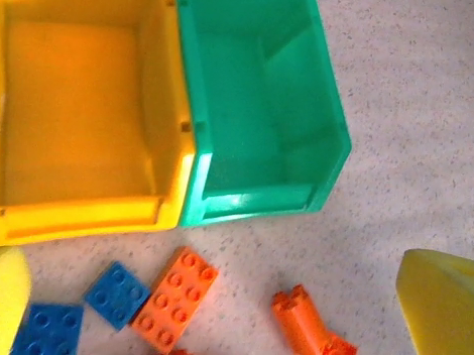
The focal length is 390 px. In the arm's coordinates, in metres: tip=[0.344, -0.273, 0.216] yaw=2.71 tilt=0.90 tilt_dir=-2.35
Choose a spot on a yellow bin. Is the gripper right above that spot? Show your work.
Yellow bin: at (80, 147)
Where the gripper would land: (95, 269)
Gap right in the picture ≈ -0.021 m
Gap up in the picture ≈ 0.084 m
Picture right, in the arm's axes = (cos(yaw), sin(yaw)) = (cos(2.71), sin(2.71)) = (-0.908, 0.418)
Picture up, in the arm's axes = (-sin(yaw), cos(yaw)) = (-0.418, -0.908)
Move = gap right · picture right + gap up · picture up = -0.021 · (-0.908, 0.418) + 0.084 · (-0.418, -0.908) = (-0.016, -0.085) m
New position = tip + move = (0.344, -0.273) + (-0.016, -0.085) = (0.328, -0.358) m
Distance to move = √((-0.016)² + (-0.085)²) = 0.086 m
Lined up (within 0.02 m)? 0.086 ≥ 0.02, so no
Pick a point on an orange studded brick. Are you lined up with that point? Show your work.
Orange studded brick: at (183, 283)
Where the gripper would land: (95, 269)
Gap right in the picture ≈ 0.056 m
Gap up in the picture ≈ -0.008 m
Picture right, in the arm's axes = (cos(yaw), sin(yaw)) = (cos(2.71), sin(2.71)) = (-0.908, 0.418)
Picture up, in the arm's axes = (-sin(yaw), cos(yaw)) = (-0.418, -0.908)
Move = gap right · picture right + gap up · picture up = 0.056 · (-0.908, 0.418) + (-0.008) · (-0.418, -0.908) = (-0.048, 0.031) m
New position = tip + move = (0.344, -0.273) + (-0.048, 0.031) = (0.296, -0.242) m
Distance to move = √((-0.048)² + 0.031²) = 0.057 m
Lined up (within 0.02 m)? 0.057 ≥ 0.02, so no
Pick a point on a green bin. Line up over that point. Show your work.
Green bin: at (272, 139)
Where the gripper would land: (95, 269)
Gap right in the picture ≈ 0.141 m
Gap up in the picture ≈ 0.111 m
Picture right, in the arm's axes = (cos(yaw), sin(yaw)) = (cos(2.71), sin(2.71)) = (-0.908, 0.418)
Picture up, in the arm's axes = (-sin(yaw), cos(yaw)) = (-0.418, -0.908)
Move = gap right · picture right + gap up · picture up = 0.141 · (-0.908, 0.418) + 0.111 · (-0.418, -0.908) = (-0.174, -0.042) m
New position = tip + move = (0.344, -0.273) + (-0.174, -0.042) = (0.170, -0.315) m
Distance to move = √((-0.174)² + (-0.042)²) = 0.179 m
Lined up already (within 0.02 m)? 0.179 ≥ 0.02, so no
